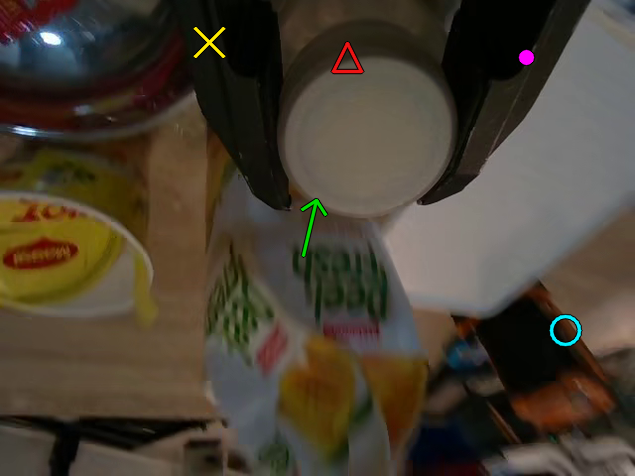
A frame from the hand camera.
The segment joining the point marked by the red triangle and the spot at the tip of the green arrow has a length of 0.031 m.
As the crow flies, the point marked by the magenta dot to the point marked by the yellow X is 0.049 m.
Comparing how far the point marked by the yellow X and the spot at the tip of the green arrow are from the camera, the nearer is the point marked by the yellow X.
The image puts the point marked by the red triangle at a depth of 0.066 m.
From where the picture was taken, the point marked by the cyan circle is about 0.307 m away.
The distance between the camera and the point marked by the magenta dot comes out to 0.061 m.
